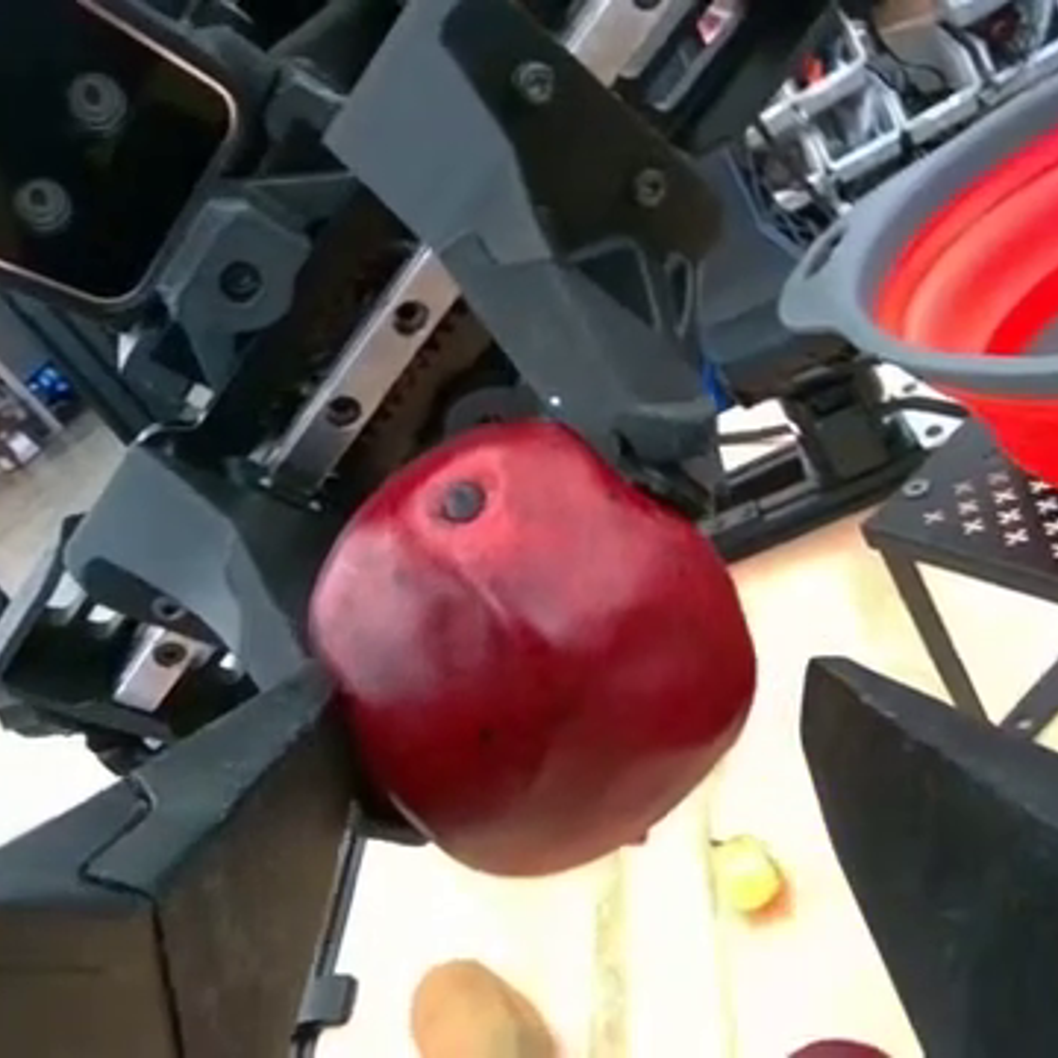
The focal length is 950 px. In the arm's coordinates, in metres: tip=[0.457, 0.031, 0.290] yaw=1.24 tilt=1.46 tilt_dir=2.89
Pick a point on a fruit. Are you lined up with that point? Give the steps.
Fruit: pixel (527, 627)
Spot straight below the gripper: (573, 697)
Gap right in the picture ≈ 0.005 m (measured in the arm's xy plane; from this camera angle, the point appears left of the landing spot)
Gap up in the picture ≈ -0.013 m (measured in the arm's xy plane; from this camera angle, the point appears above the landing spot)
Picture right, in the arm's axes = (cos(yaw), sin(yaw)) = (cos(1.24), sin(1.24)) = (0.325, 0.946)
Picture up, in the arm's axes = (-sin(yaw), cos(yaw)) = (-0.946, 0.325)
Move = gap right · picture right + gap up · picture up = 0.005 · (0.325, 0.946) + (-0.013) · (-0.946, 0.325) = (0.014, 0.001) m
Target = tip + move = (0.457, 0.031) + (0.014, 0.001) = (0.471, 0.032) m
Distance to move = √(0.014² + 0.001²) = 0.014 m
Lined up (within 0.02 m)? 0.014 < 0.02, so yes
